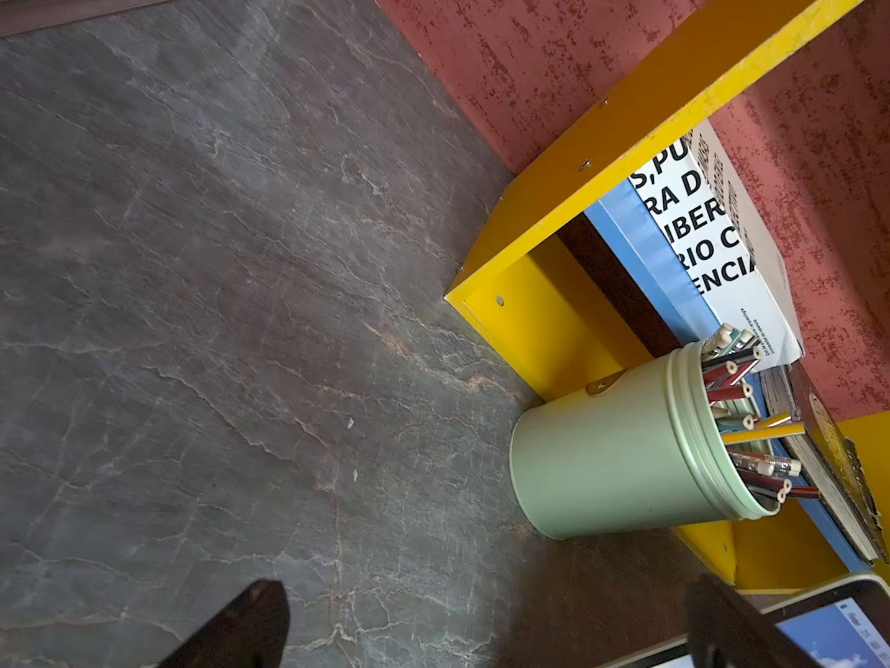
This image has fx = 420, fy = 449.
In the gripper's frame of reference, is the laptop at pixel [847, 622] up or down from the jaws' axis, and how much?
The gripper should go 6.4cm down.
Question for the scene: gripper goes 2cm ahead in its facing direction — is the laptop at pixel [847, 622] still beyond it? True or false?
True.
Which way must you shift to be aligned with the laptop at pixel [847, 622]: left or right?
From what I can see, right.
